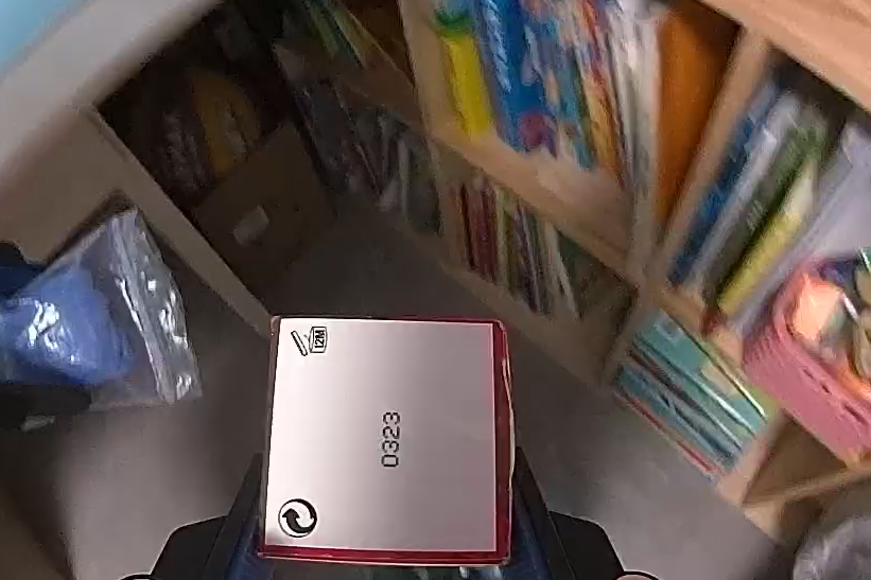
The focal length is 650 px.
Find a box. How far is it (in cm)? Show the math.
Location: (386, 416)
Edge pixels: (266, 438), (512, 444)
Span in pixels = √((512 - 266)² + (444 - 438)²) = 246 px
Actual span ≈ 3.8 cm
Depth = focal length × actual span / span in pixels = 650 × 3.8 / 246 = 10.0 cm
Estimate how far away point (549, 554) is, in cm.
8.6
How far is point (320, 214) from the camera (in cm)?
106.4
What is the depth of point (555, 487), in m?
0.906
